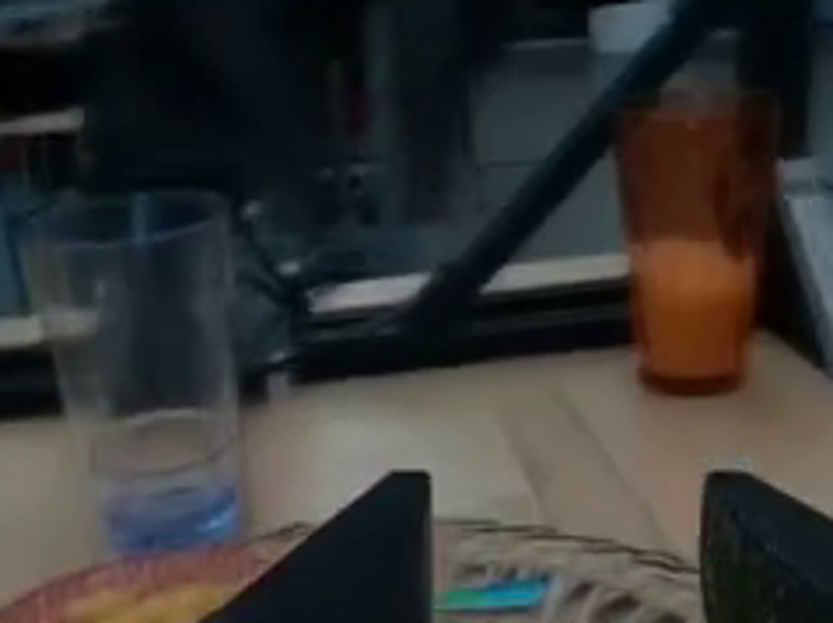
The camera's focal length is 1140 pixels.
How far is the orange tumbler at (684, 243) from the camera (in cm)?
61.2
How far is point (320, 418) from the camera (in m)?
0.623
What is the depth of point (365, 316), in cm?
71.6
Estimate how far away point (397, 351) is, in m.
0.677
